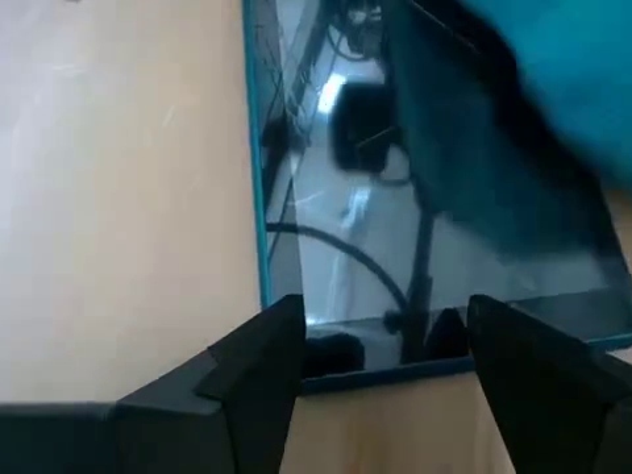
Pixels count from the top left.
* **depth of the tablet at pixel (454,237):** 5.4in
* **point (373,436)/point (461,30) farther from lens:** point (461,30)
* **measured distance point (454,134) to the tablet at pixel (454,237):** 1.5in
* **3D distance between point (403,92) and point (320,423):** 4.5in
